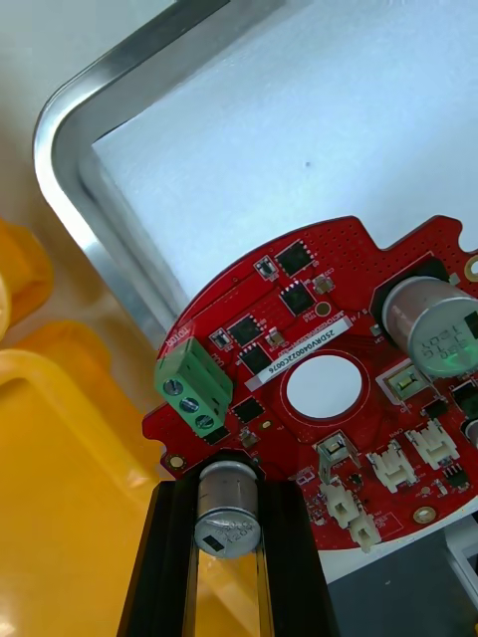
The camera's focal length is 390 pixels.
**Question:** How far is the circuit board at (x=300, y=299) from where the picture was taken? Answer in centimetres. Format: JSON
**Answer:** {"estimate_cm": 9.9}

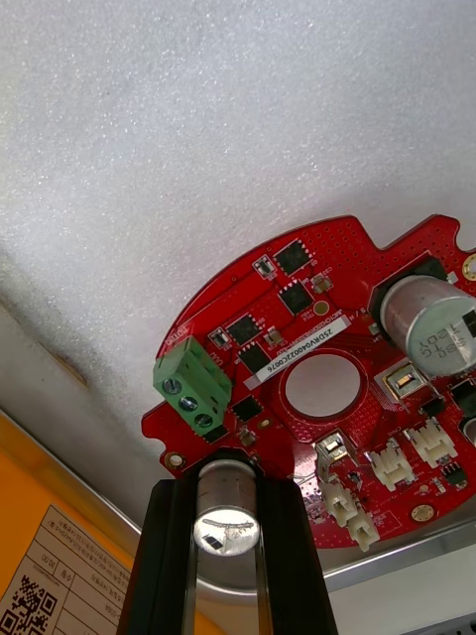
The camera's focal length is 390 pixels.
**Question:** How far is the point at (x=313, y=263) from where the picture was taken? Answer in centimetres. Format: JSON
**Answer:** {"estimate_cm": 9.8}

